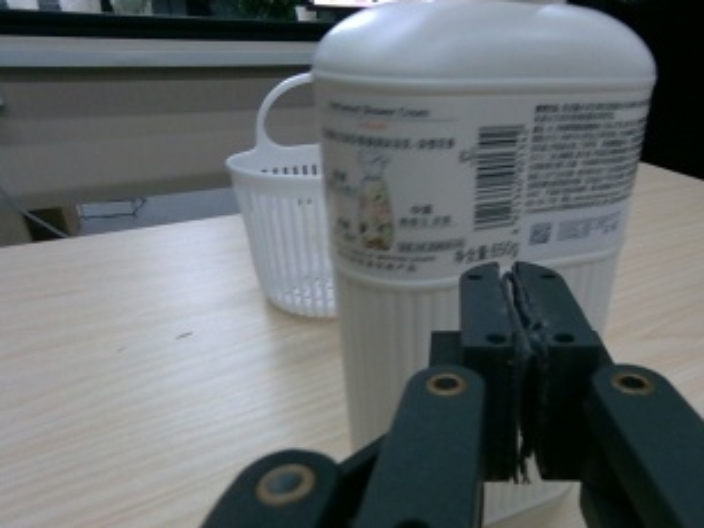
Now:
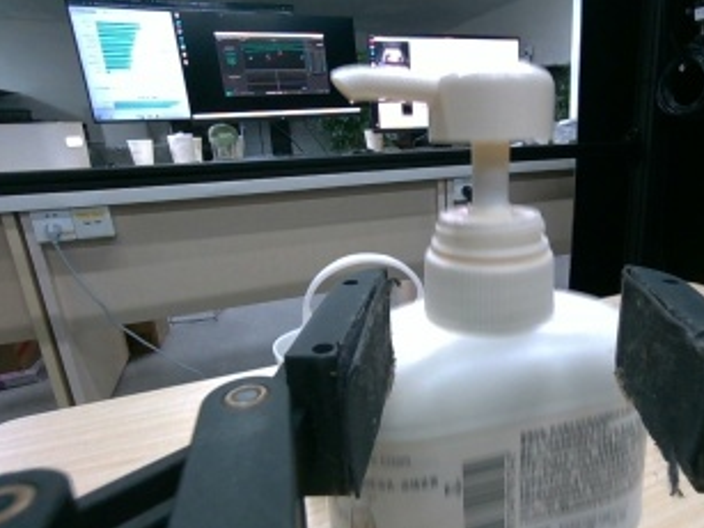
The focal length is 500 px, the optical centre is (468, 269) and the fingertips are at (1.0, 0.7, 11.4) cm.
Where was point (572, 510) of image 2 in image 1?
[572, 208]
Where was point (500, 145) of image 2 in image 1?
out of view
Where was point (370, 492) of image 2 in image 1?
[384, 151]
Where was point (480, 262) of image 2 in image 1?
out of view
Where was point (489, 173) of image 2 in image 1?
out of view
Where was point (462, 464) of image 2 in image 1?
[478, 130]
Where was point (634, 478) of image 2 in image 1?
[628, 185]
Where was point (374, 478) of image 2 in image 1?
[391, 135]
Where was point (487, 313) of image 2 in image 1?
out of view
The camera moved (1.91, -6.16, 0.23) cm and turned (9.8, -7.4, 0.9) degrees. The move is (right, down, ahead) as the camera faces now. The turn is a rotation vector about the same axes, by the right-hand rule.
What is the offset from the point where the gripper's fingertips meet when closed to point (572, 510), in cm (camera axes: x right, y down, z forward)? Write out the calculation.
Same point in image 1: (572, 208)
Lens distortion: small
Without the rotation = (572, 208) rotated by (-9.8, 7.4, -0.9) degrees = (640, 291)
Disparity in y = 291 - 510 = -219 px
Pixels from centre = 291 - 269 = 22 px
Depth = (focal length * move down - pixels from centre * move ahead) / disparity = (500 * (-6.16) - 22 * 0.23) / (-219) = (-3080 - 5.06) / (-219) = -3085.06 / (-219) = 14.1 cm
Right of the camera = (x - centre x) * depth / focal length = (572 - 468) * 14.1 / 500 = 2.9 cm
Down from the camera = (y - centre y) * depth / focal length = (510 - 269) * 14.1 / 500 = 6.8 cm
From the fingertips = (right, down, depth) - fingertips = (2.9, 6.8, 14.1) - (1.0, 0.7, 11.4) = (1.9, 6.1, 2.7) cm
Between the fingers? no
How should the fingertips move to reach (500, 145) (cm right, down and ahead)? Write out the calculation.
Same point in image 1: out of view, so can't triangulate
Depth ~ 12.0 cm
Right of the camera = (x - centre x) * depth / focal length = (500 - 468) * 12.0 / 500 = 0.8 cm
Down from the camera = (y - centre y) * depth / focal length = (145 - 269) * 12.0 / 500 = -3.0 cm
From the fingertips = (right, down, depth) - fingertips = (0.8, -3.0, 12.0) - (1.0, 0.7, 11.4) = (-0.2, -3.7, 0.6) cm
Between the fingers? no
